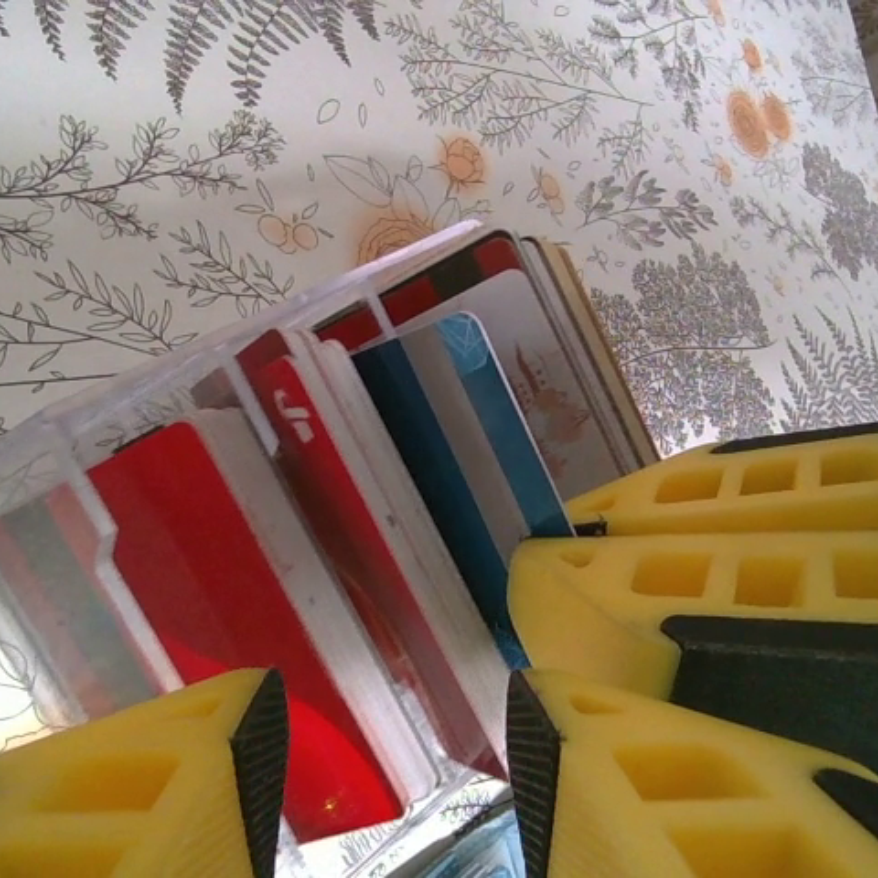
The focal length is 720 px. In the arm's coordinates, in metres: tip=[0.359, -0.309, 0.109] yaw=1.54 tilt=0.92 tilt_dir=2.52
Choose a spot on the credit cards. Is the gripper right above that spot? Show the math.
Credit cards: pixel (205, 549)
Where the gripper would land: (303, 690)
Gap right in the image ≈ -0.016 m
Gap up in the image ≈ 0.023 m
Image right, in the arm's axes = (cos(yaw), sin(yaw)) = (cos(1.54), sin(1.54)) = (0.031, 1.000)
Image up, in the arm's axes = (-sin(yaw), cos(yaw)) = (-1.000, 0.031)
Move = gap right × image right + gap up × image up = -0.016 × (0.031, 1.000) + 0.023 × (-1.000, 0.031) = (-0.023, -0.015) m
Target = tip + move = (0.359, -0.309) + (-0.023, -0.015) = (0.336, -0.324) m
Length of the move = √((-0.023)² + (-0.015)²) = 0.027 m
Lined up (within 0.02 m)? 0.027 ≥ 0.02, so no
